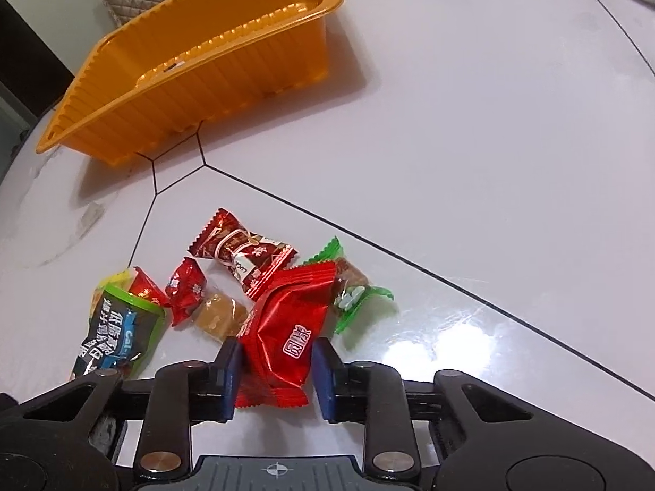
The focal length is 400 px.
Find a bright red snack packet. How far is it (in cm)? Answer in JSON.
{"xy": [184, 290], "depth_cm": 19.9}
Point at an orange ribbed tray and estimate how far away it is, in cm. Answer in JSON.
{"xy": [261, 34], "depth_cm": 22.4}
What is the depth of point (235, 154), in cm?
27.8
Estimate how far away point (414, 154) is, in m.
0.215
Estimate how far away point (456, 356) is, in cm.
15.4
